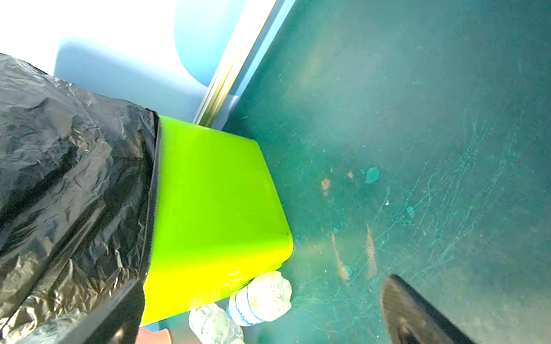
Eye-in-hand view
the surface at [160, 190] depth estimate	27.9 centimeters
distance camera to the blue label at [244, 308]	37.8 centimeters
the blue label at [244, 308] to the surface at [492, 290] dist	29.1 centimeters
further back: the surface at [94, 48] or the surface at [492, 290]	The surface at [94, 48]
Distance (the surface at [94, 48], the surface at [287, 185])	38.0 centimeters
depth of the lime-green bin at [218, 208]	32.5 centimeters
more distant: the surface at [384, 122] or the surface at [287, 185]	The surface at [287, 185]
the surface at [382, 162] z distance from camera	29.5 centimeters
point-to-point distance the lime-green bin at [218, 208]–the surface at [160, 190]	7.9 centimeters
